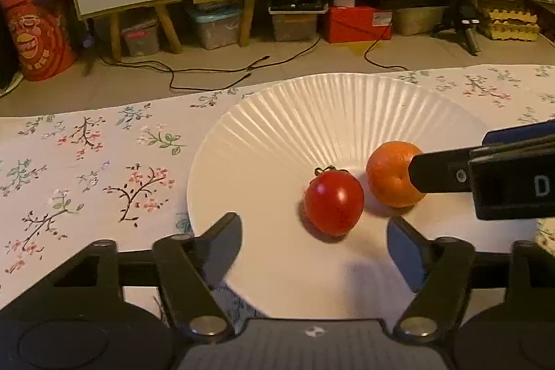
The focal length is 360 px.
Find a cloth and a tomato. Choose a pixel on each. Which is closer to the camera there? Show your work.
Cloth: pixel (49, 185), depth: about 23.2 cm
Tomato: pixel (334, 200), depth: about 19.4 cm
Comparison: 19.4 < 23.2
Closer: tomato
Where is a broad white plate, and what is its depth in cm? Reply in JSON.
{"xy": [254, 165], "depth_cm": 22.5}
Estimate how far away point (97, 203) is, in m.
0.22
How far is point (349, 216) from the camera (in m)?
0.19
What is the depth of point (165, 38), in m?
1.09
